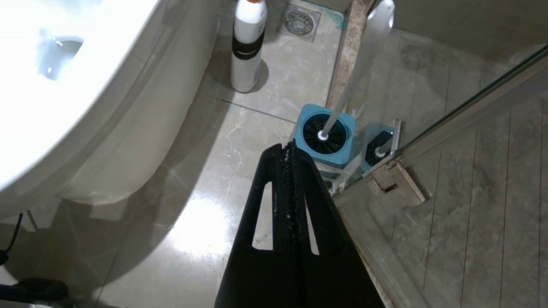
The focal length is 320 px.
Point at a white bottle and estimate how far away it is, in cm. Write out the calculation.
Location: (246, 42)
Edge pixels: (232, 39), (262, 43)
Apparent span = sqrt((262 - 232)**2 + (43 - 39)**2) = 30 px
True span ~ 5.7 cm
Depth = focal length * true span / apparent span = 320 * 5.7 / 30 = 60.8 cm
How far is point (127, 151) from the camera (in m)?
0.579
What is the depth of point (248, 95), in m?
0.763
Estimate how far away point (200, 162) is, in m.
0.706
